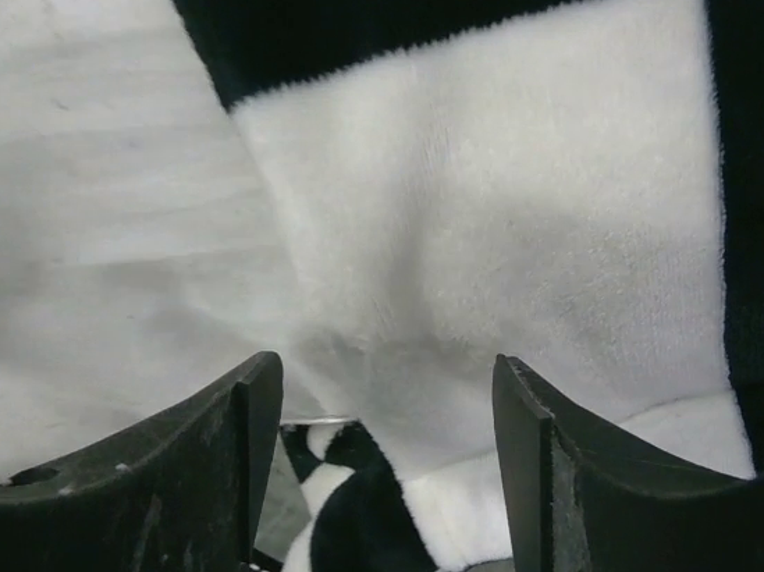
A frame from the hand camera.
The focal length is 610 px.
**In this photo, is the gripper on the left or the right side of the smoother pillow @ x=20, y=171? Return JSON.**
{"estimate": "right"}

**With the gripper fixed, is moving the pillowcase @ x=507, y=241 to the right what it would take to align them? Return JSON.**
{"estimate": false}

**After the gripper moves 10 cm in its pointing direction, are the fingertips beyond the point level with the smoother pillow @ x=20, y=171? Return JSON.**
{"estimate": true}

